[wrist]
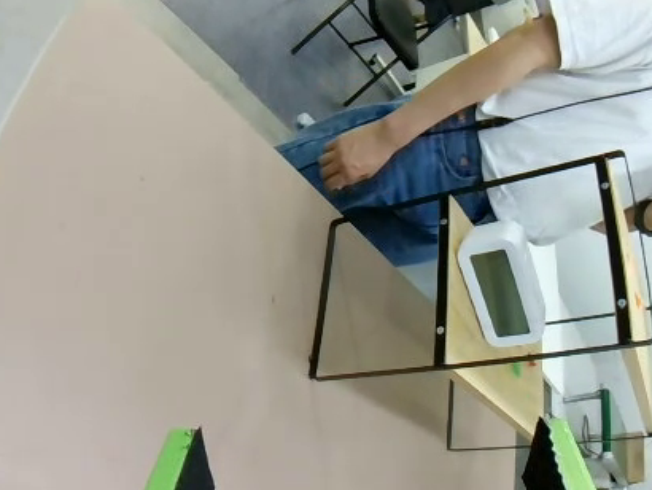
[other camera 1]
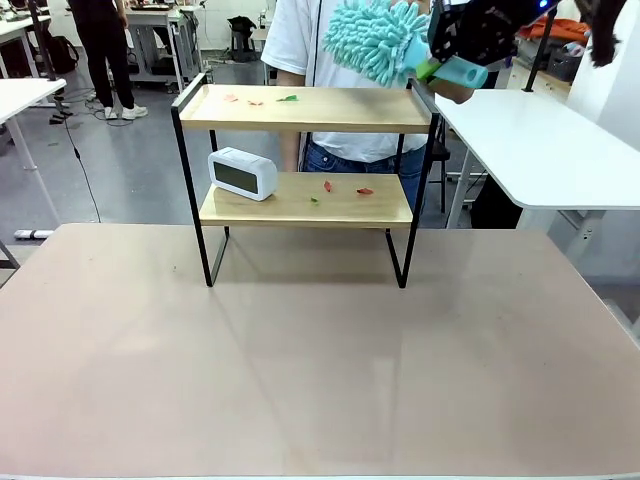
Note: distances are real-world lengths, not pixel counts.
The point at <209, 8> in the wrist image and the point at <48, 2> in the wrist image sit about 2.5 feet from each other.
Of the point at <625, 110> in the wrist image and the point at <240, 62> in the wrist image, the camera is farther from the point at <240, 62> in the wrist image.
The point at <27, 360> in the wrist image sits 1.2 feet from the camera.
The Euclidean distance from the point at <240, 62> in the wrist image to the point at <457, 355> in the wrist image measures 6.2 feet.
